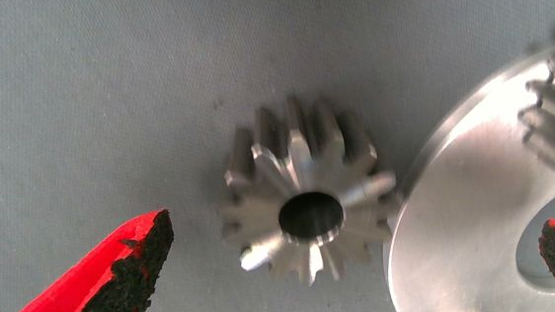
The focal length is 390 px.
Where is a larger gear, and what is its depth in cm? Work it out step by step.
Location: (308, 181)
Opposite edges: (227, 171), (392, 210)
Apparent size = sqrt((392 - 227)**2 + (210 - 171)**2) = 170 px
True size ~ 4.0 cm
Depth = focal length * true size / apparent size = 390 * 4.0 / 170 = 9.2 cm
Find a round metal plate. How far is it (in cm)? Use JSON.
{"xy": [475, 186], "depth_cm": 11.7}
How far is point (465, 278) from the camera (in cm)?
13.5
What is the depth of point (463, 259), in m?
0.131
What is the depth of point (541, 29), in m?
0.107
